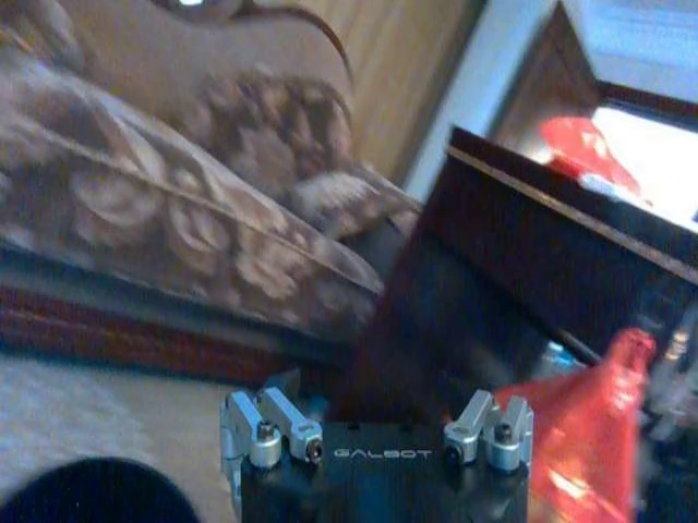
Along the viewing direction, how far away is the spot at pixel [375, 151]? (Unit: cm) 326.2 centimeters
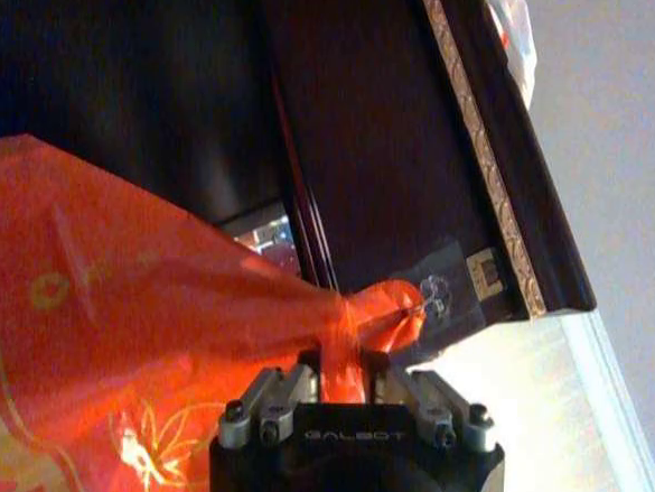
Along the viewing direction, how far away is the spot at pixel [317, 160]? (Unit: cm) 29.1 centimeters
